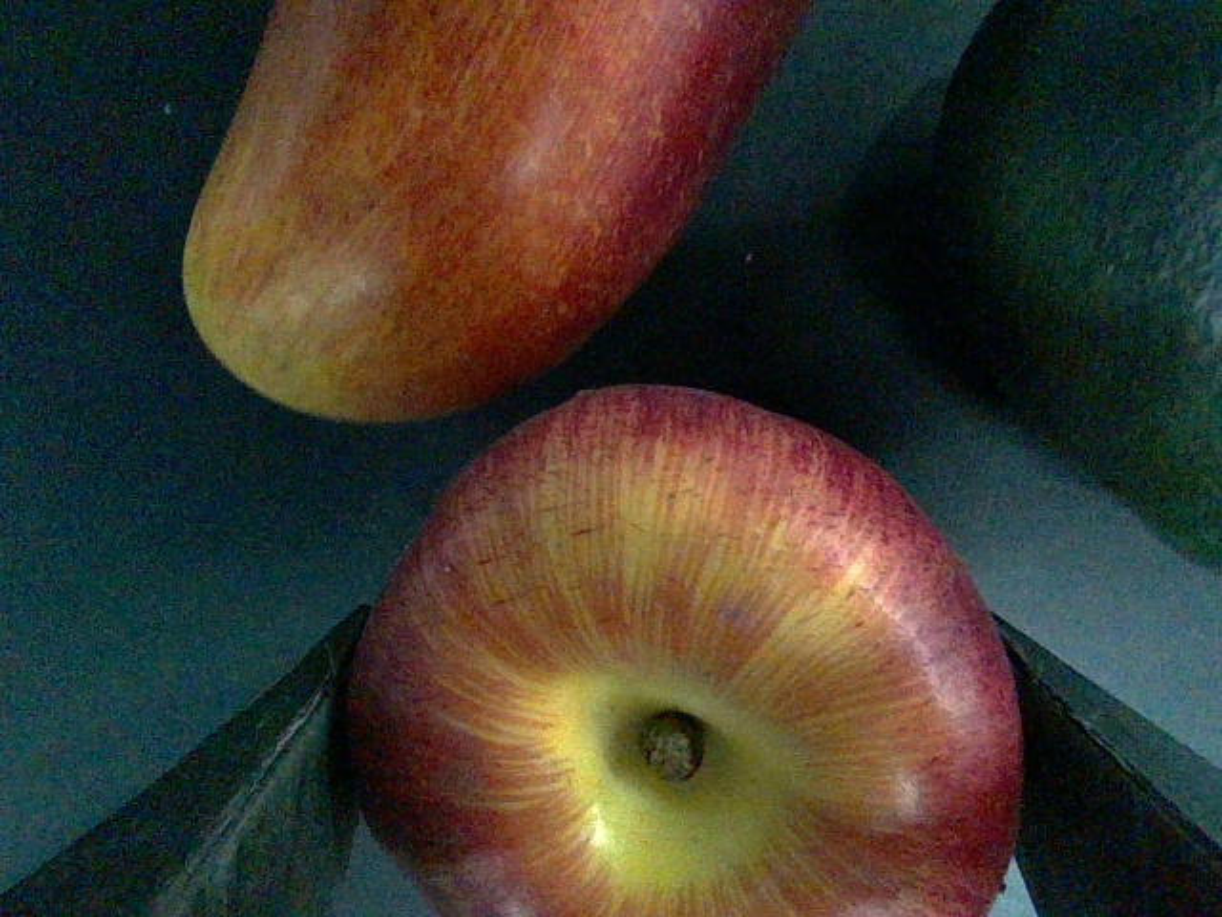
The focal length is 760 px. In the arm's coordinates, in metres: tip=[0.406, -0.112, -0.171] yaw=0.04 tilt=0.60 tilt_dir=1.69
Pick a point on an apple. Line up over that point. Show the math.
Apple: at (678, 631)
Spot straight below the gripper: (671, 638)
Gap right in the image ≈ -0.001 m
Gap up in the image ≈ 0.005 m
Image right, in the arm's axes = (cos(yaw), sin(yaw)) = (cos(0.04), sin(0.04)) = (0.999, 0.040)
Image up, in the arm's axes = (-sin(yaw), cos(yaw)) = (-0.040, 0.999)
Move = gap right * image right + gap up * image up = -0.001 * (0.999, 0.040) + 0.005 * (-0.040, 0.999) = (-0.001, 0.005) m
New position = tip + move = (0.406, -0.112) + (-0.001, 0.005) = (0.405, -0.107) m
Distance to move = sqrt((-0.001)^2 + 0.005^2) = 0.005 m
Already lined up (within 0.02 m)? 0.005 < 0.02, so yes
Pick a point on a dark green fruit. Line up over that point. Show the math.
Dark green fruit: at (1119, 251)
Spot straight below the gripper: (671, 638)
Gap right in the image ≈ 0.045 m
Gap up in the image ≈ 0.043 m
Image right, in the arm's axes = (cos(yaw), sin(yaw)) = (cos(0.04), sin(0.04)) = (0.999, 0.040)
Image up, in the arm's axes = (-sin(yaw), cos(yaw)) = (-0.040, 0.999)
Move = gap right * image right + gap up * image up = 0.045 * (0.999, 0.040) + 0.043 * (-0.040, 0.999) = (0.043, 0.045) m
New position = tip + move = (0.406, -0.112) + (0.043, 0.045) = (0.449, -0.067) m
Distance to move = sqrt(0.043^2 + 0.045^2) = 0.062 m
Already lined up (within 0.02 m)? 0.062 >= 0.02, so no
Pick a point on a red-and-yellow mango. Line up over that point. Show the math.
Red-and-yellow mango: at (478, 190)
Spot straight below the gripper: (671, 638)
Gap right in the image ≈ -0.022 m
Gap up in the image ≈ 0.051 m
Image right, in the arm's axes = (cos(yaw), sin(yaw)) = (cos(0.04), sin(0.04)) = (0.999, 0.040)
Image up, in the arm's axes = (-sin(yaw), cos(yaw)) = (-0.040, 0.999)
Move = gap right * image right + gap up * image up = -0.022 * (0.999, 0.040) + 0.051 * (-0.040, 0.999) = (-0.024, 0.050) m
New position = tip + move = (0.406, -0.112) + (-0.024, 0.050) = (0.382, -0.062) m
Distance to move = sqrt((-0.024)^2 + 0.050^2) = 0.055 m
Already lined up (within 0.02 m)? 0.055 >= 0.02, so no
